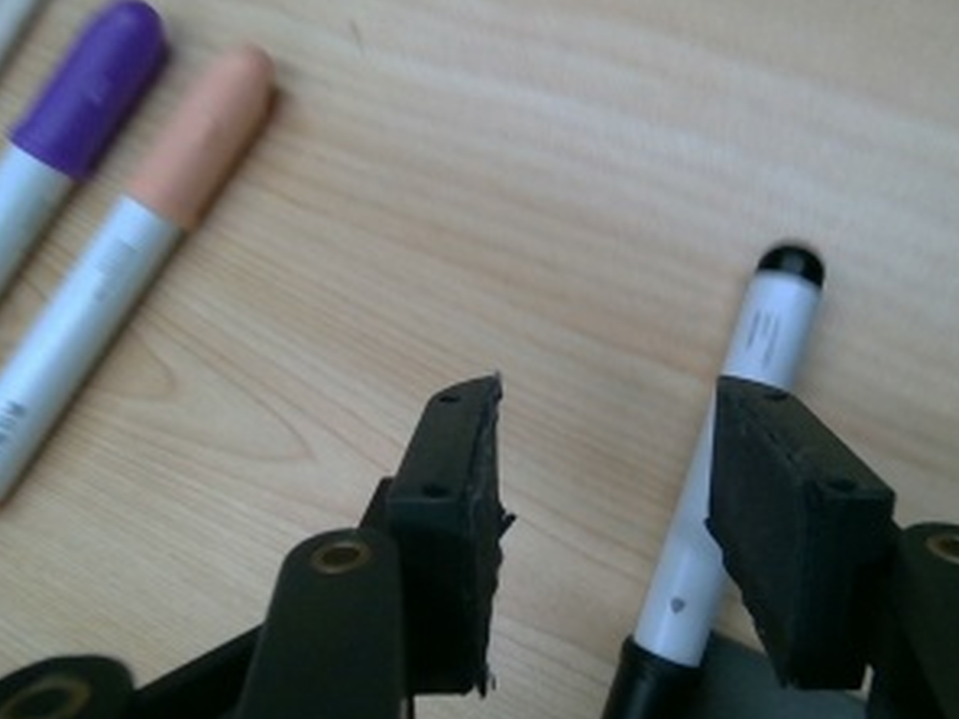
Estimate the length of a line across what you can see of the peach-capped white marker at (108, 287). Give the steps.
Real size ≈ 1.5 cm
Edges: (77, 267), (131, 303)
Size in the image = √((131 − 77)² + (303 − 267)²) = 65 px
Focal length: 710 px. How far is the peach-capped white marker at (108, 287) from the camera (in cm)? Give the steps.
Distance = focal length × real size ÷ size in the image = 710 × 1.5 ÷ 65 = 16.4 cm
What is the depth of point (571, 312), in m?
0.166
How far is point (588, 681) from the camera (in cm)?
15.5
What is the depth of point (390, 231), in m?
0.174
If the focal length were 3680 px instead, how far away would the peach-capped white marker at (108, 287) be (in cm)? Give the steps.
Distance = focal length × real size ÷ size in the image = 3680 × 1.5 ÷ 65 = 84.9 cm
